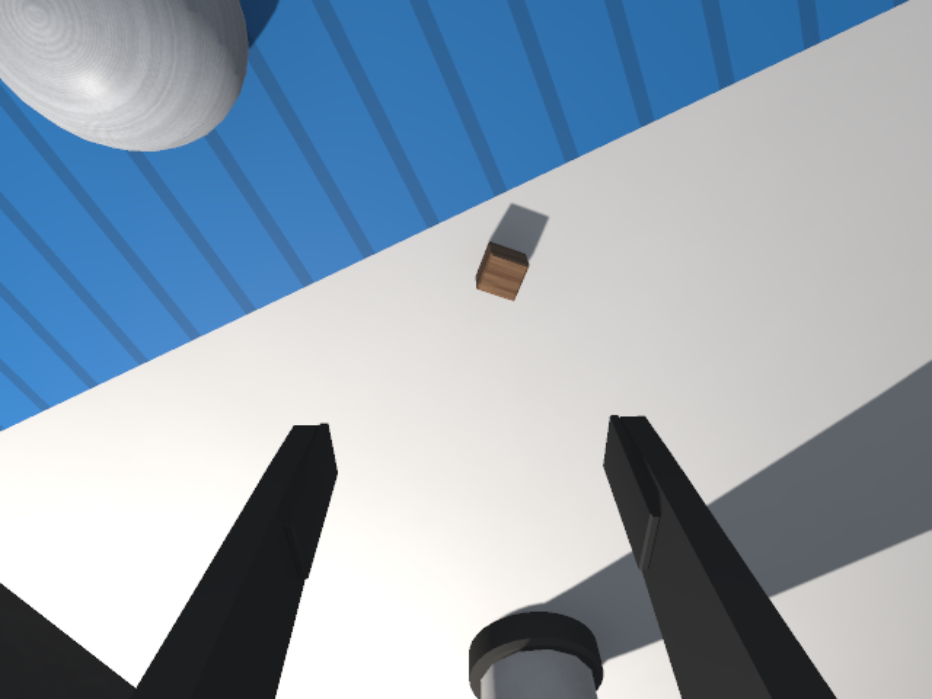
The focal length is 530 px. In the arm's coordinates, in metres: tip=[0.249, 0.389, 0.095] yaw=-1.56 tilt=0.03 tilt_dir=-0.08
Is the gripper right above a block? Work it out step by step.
Block: pixel (501, 271)
Spot straight below the gripper: (464, 282)
Offset right in the picture ≈ 0.015 m
Offset up in the picture ≈ 0.011 m
Picture right, in the arm's axes = (cos(yaw), sin(yaw)) = (cos(-1.56), sin(-1.56)) = (0.011, -1.000)
Picture up, in the arm's axes = (-sin(yaw), cos(yaw)) = (1.000, 0.011)
Move = offset right × picture right + offset up × picture up = 0.015 × (0.011, -1.000) + 0.011 × (1.000, 0.011) = (0.011, -0.015) m
Goal = tip + move = (0.249, 0.389) + (0.011, -0.015) = (0.260, 0.374) m
Distance to move = √(0.011² + (-0.015)²) = 0.019 m
Lined up (within 0.02 m)? 0.019 < 0.02, so yes
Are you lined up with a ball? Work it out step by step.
Ball: pixel (125, 66)
Spot straight below the gripper: (464, 282)
Offset right in the picture ≈ -0.086 m
Offset up in the picture ≈ 0.088 m
Picture right, in the arm's axes = (cos(yaw), sin(yaw)) = (cos(-1.56), sin(-1.56)) = (0.011, -1.000)
Picture up, in the arm's axes = (-sin(yaw), cos(yaw)) = (1.000, 0.011)
Move = offset right × picture right + offset up × picture up = -0.086 × (0.011, -1.000) + 0.088 × (1.000, 0.011) = (0.087, 0.087) m
Goal = tip + move = (0.249, 0.389) + (0.087, 0.087) = (0.336, 0.476) m
Distance to move = √(0.087² + 0.087²) = 0.123 m
Lined up (within 0.02 m)? 0.123 ≥ 0.02, so no
